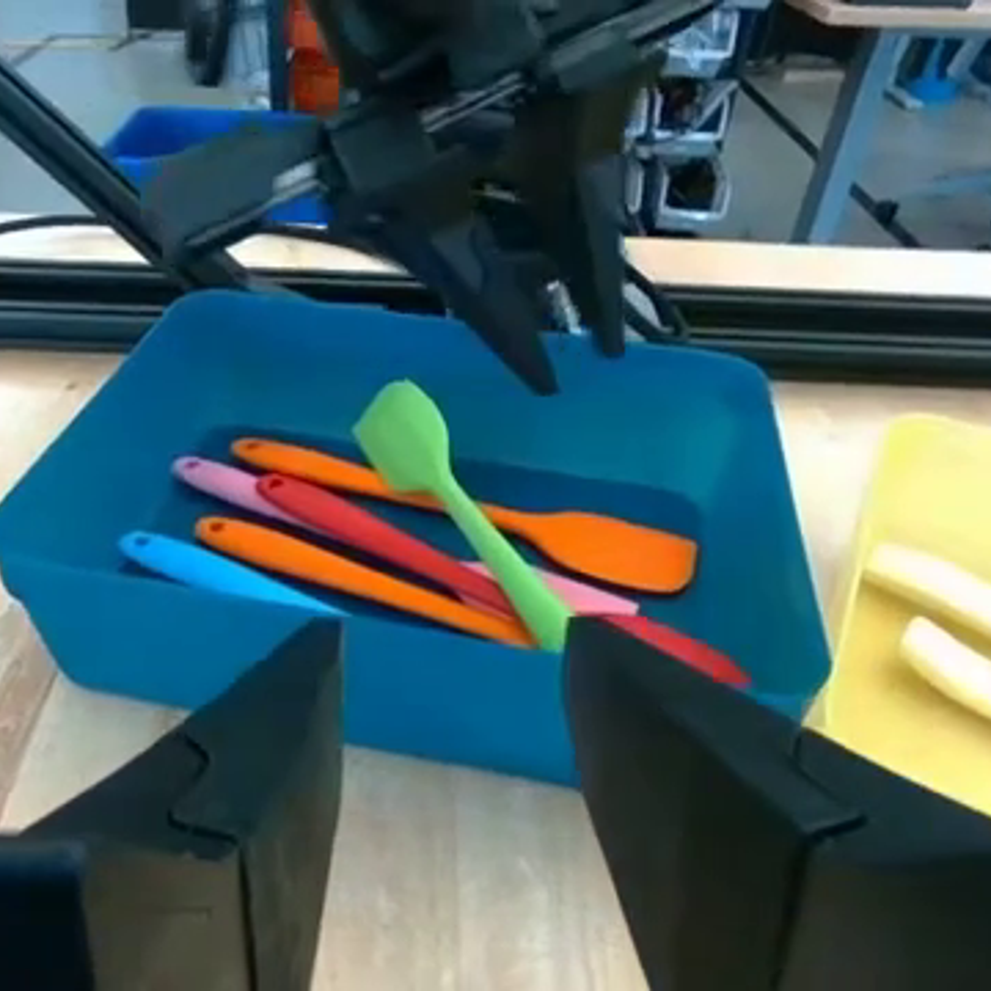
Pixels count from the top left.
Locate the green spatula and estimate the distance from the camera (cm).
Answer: (502, 565), 33.4cm
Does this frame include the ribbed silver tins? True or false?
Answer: False
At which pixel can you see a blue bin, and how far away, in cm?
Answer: (141, 595), 26.6cm
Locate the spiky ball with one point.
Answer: I can't spot any spiky ball.
